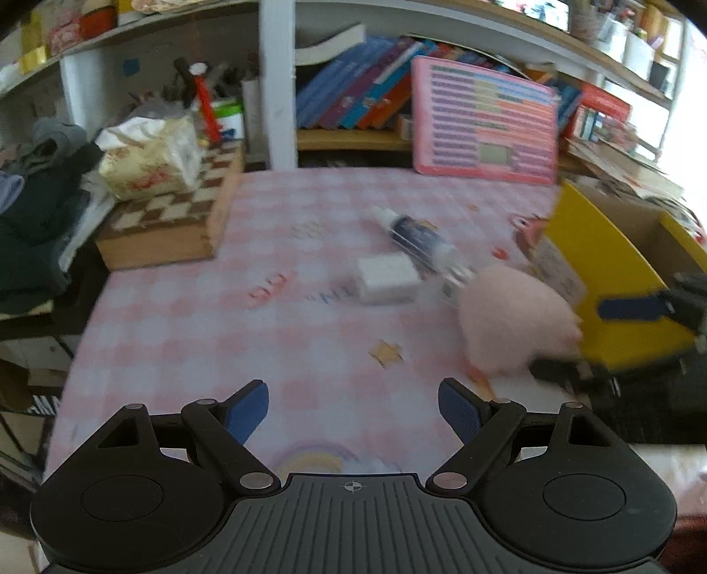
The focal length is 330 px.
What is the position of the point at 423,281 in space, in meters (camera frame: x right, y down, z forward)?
(0.071, -0.023, 0.335)

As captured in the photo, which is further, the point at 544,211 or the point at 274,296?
the point at 544,211

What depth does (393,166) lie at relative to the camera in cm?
59.3

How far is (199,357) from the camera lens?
0.254m

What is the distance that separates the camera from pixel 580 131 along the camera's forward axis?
59.5cm

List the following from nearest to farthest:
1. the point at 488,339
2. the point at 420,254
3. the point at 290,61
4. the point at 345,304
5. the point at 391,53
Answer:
the point at 488,339, the point at 345,304, the point at 420,254, the point at 290,61, the point at 391,53

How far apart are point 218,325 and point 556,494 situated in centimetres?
28.3

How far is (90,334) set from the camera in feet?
0.842

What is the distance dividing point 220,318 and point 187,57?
2.231ft

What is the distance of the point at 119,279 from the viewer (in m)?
0.313

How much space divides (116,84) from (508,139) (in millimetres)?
881

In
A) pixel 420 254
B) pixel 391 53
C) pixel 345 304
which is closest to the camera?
pixel 345 304

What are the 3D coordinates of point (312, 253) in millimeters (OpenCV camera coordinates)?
(-46, -56, 356)

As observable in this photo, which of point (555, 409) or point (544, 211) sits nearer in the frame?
point (555, 409)

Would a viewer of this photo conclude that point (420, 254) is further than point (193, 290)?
Yes

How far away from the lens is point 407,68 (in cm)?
48.1

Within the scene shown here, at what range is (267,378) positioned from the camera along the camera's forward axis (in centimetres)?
24.7

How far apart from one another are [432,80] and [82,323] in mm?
624

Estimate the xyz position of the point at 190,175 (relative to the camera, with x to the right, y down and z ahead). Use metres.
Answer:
(-0.209, -0.164, 0.360)

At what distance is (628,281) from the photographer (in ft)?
0.699

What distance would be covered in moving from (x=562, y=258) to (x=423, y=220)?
18.6 cm

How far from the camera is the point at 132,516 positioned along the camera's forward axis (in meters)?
0.042

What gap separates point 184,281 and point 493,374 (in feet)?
1.035
